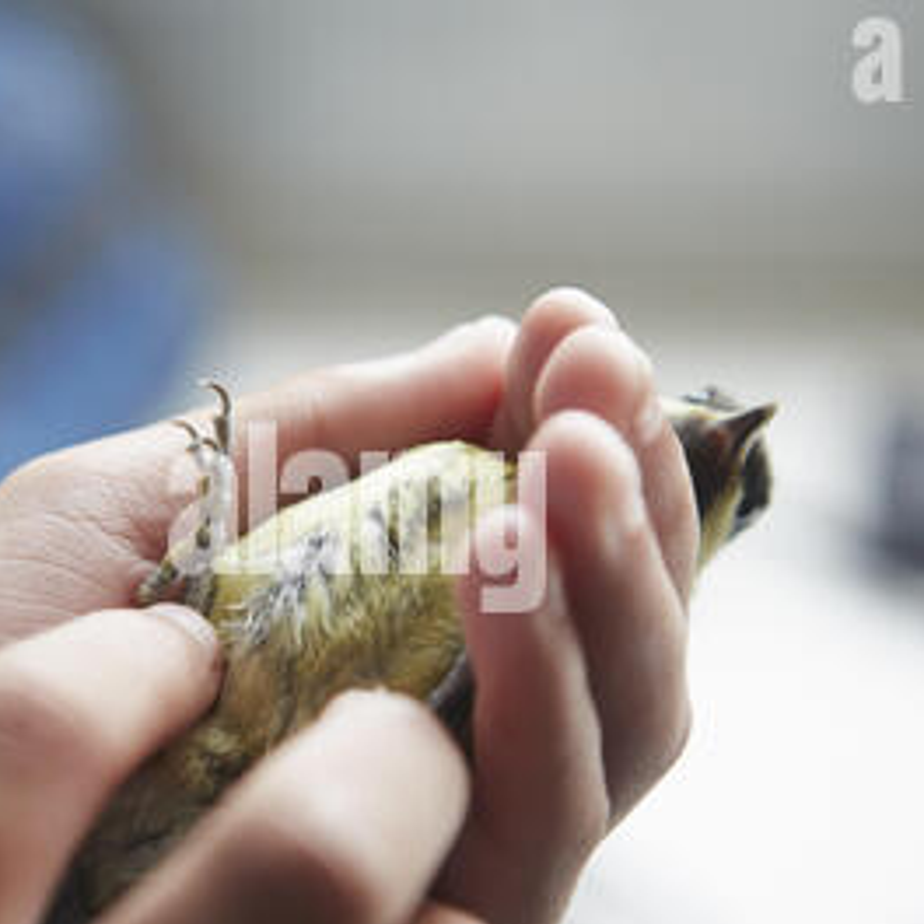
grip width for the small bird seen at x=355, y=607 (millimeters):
45
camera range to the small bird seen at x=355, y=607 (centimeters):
20.7
